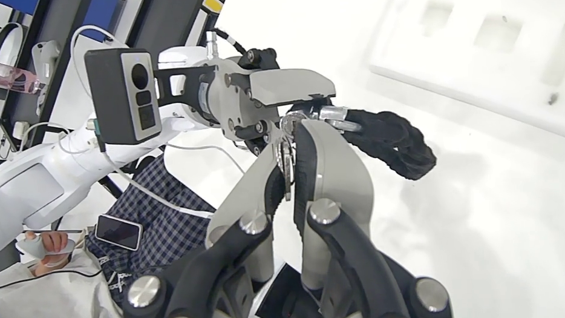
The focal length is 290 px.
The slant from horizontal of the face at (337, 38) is 0°.
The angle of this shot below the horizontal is 59°.
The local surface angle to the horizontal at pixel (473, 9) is 3°.
